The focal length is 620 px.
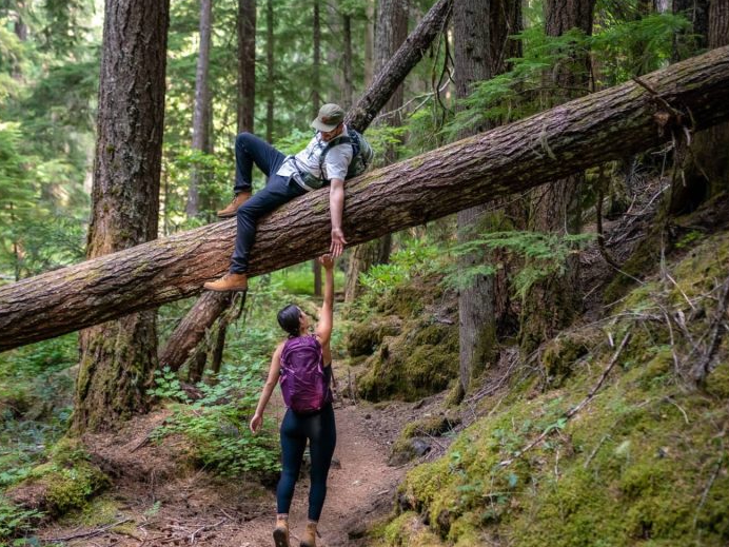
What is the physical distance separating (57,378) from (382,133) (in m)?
6.41

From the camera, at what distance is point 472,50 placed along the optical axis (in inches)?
276

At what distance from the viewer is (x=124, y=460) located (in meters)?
6.41

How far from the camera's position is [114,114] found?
23.3ft

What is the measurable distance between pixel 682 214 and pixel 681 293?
5.64 ft

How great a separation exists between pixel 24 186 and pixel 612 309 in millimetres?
17603

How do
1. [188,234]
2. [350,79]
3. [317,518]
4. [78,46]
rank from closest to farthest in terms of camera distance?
1. [317,518]
2. [188,234]
3. [350,79]
4. [78,46]

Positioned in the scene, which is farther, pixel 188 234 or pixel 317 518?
pixel 188 234

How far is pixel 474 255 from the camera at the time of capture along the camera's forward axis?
22.8ft

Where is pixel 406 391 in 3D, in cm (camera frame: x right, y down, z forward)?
(60, 172, 902)

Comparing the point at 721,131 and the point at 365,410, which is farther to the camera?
the point at 365,410

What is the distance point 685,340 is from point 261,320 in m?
10.7

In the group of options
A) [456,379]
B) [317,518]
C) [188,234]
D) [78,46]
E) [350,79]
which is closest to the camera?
[317,518]

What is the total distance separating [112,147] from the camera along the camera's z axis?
7.09m

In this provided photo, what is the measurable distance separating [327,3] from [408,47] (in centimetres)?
1094

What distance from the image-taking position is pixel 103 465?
20.3 ft

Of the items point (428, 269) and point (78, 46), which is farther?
point (78, 46)

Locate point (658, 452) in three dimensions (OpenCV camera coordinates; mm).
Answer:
(1703, 1037, 3604)

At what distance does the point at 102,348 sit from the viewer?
7020 millimetres

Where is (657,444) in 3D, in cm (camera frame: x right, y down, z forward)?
(173, 100, 366)

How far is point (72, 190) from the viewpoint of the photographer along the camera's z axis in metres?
29.6

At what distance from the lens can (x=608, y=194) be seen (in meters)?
8.15

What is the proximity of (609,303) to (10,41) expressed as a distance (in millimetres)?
25869
